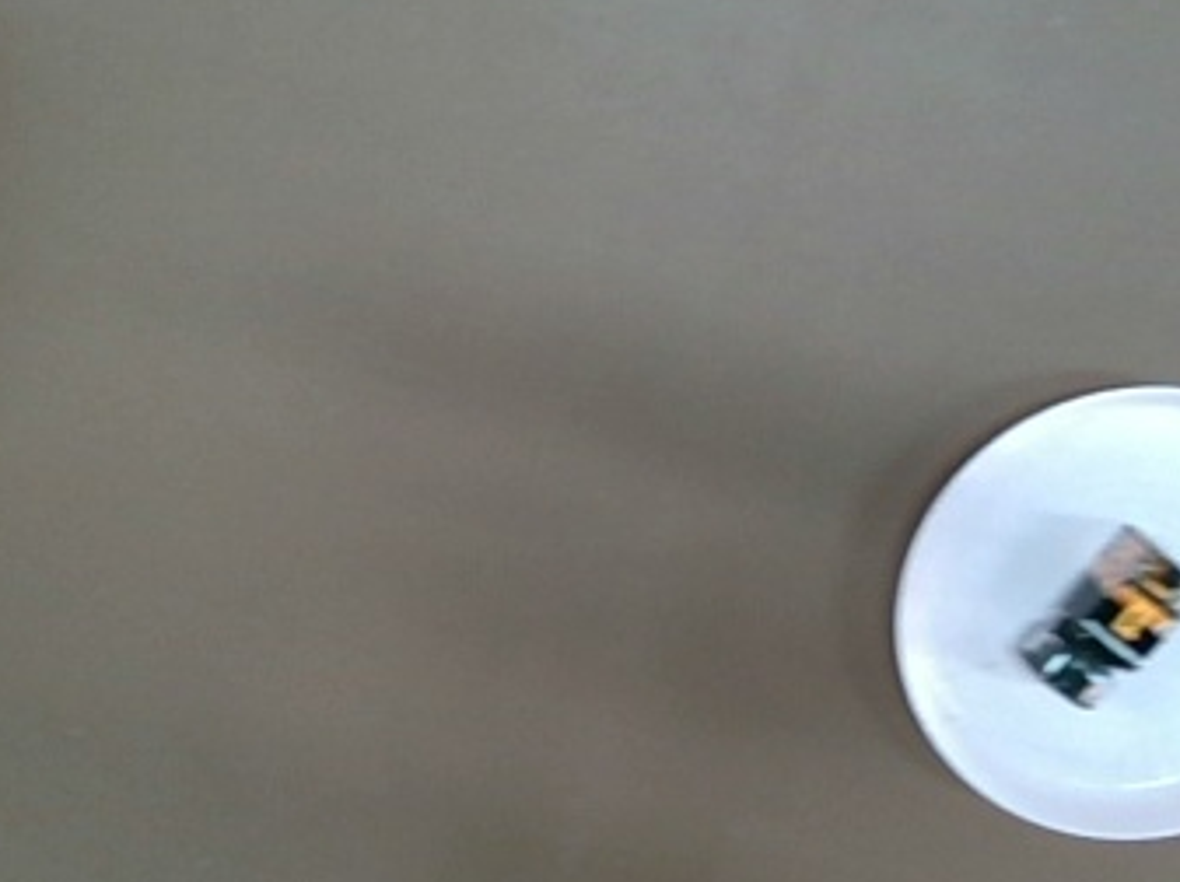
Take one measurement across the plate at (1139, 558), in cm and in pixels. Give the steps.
Real size ≈ 18.6 cm
Edges: (1139, 386), (1139, 838)
Size in the image = 838 − 386 = 452 px
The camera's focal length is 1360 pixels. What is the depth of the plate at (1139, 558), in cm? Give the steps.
Distance = focal length × real size ÷ size in the image = 1360 × 18.6 ÷ 452 = 56.0 cm
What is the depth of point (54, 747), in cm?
58.2
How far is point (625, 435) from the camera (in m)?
0.537
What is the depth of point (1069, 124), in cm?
50.2
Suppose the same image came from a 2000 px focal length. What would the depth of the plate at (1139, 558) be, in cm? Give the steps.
Distance = focal length × real size ÷ size in the image = 2000 × 18.6 ÷ 452 = 82.3 cm
